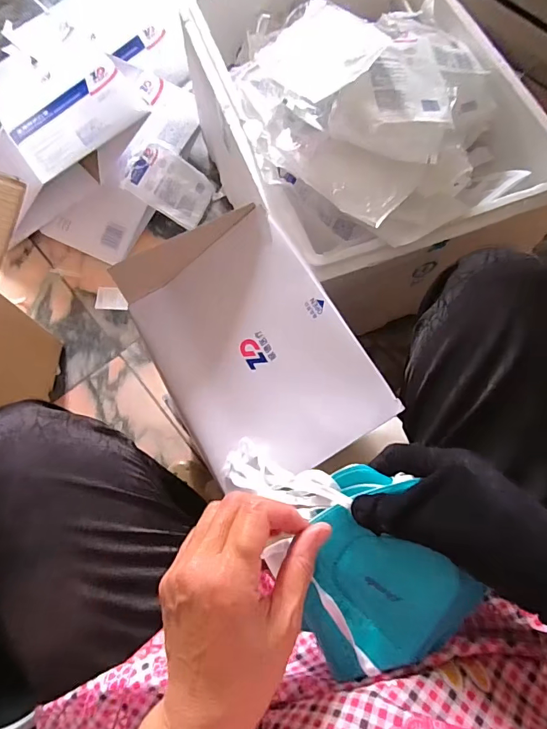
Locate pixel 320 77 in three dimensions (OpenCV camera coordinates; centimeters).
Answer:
(6.0, -37.2, 55.7)

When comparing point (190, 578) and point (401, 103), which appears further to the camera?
point (401, 103)

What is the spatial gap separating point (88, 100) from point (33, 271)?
0.362 meters

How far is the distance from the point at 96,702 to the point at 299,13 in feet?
2.552

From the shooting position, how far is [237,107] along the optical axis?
25.09 inches

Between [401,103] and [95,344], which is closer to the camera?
[401,103]

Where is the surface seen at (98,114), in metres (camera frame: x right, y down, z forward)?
(-0.349, -0.497, 0.855)

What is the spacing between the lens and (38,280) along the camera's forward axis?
2.965ft

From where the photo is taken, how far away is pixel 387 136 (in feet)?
1.758

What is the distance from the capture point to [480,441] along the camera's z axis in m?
0.356

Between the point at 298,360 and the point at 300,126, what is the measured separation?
0.333 m

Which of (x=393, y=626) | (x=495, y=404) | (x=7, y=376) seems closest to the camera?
(x=393, y=626)

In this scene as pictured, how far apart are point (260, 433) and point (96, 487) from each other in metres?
0.155

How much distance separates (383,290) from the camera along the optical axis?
2.184 feet

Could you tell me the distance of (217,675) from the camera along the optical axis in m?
0.224

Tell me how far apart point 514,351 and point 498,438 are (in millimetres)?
73

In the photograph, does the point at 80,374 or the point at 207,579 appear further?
the point at 80,374

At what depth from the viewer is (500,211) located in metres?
0.575

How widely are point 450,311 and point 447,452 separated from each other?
6.38 inches

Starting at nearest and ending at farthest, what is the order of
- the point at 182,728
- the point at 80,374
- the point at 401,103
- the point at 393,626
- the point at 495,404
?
1. the point at 182,728
2. the point at 393,626
3. the point at 495,404
4. the point at 401,103
5. the point at 80,374

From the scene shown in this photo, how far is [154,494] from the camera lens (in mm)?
406

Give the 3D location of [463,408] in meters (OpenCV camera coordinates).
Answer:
(0.164, 0.038, 0.371)

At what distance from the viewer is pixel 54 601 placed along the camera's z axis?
0.326 metres
